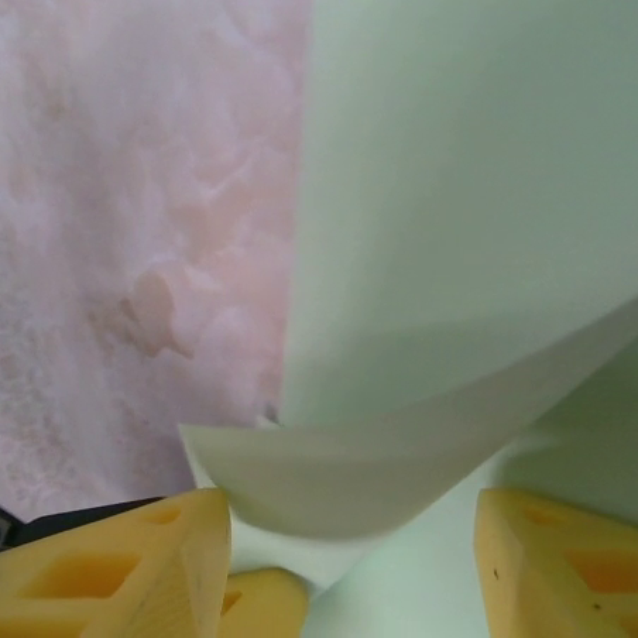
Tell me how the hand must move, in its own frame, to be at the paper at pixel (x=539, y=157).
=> 0.024 m right, then 0.058 m up, then 0.005 m forward
